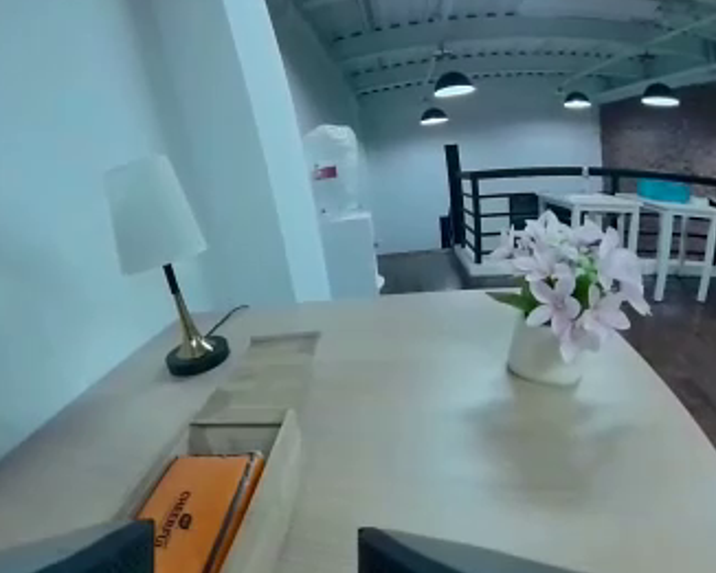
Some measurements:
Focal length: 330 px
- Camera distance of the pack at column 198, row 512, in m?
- 0.175 meters
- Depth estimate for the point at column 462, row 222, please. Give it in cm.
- 398.3 centimeters
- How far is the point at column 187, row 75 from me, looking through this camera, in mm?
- 958 millimeters
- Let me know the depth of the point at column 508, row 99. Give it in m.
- 4.779 meters
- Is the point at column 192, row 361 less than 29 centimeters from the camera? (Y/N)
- N
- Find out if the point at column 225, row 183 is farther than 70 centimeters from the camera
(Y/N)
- Y
